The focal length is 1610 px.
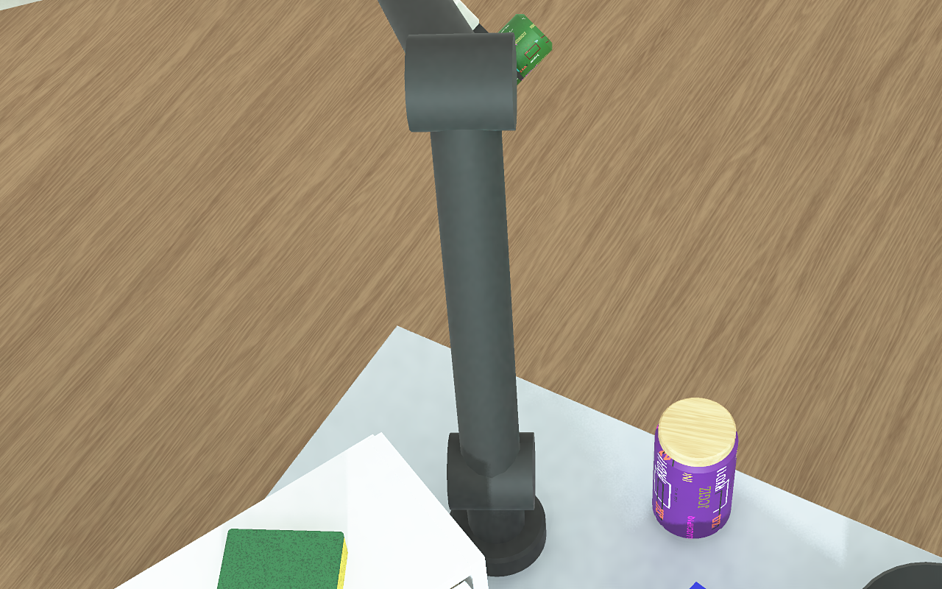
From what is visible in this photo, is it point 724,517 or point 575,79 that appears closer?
point 724,517

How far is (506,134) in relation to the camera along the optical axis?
10.959ft

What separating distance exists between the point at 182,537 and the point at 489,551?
3.901 feet

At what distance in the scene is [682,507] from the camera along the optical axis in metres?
1.684

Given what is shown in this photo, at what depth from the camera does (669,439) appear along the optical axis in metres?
1.634

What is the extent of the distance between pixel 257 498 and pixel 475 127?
1.615 m

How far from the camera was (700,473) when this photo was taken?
163.0cm

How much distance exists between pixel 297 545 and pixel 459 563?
150mm

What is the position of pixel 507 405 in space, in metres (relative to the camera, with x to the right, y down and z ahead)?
(0.035, 0.107, 1.553)

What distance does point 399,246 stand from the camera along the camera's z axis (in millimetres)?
3159

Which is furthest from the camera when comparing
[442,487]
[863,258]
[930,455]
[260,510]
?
[863,258]

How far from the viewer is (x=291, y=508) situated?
1.531m

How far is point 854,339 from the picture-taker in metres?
2.940

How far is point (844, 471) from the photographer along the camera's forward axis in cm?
275.8

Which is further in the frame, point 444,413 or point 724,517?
point 444,413

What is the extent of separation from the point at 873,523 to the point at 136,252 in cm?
150.5

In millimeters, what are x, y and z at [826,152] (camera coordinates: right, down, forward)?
(719, -286, 3246)
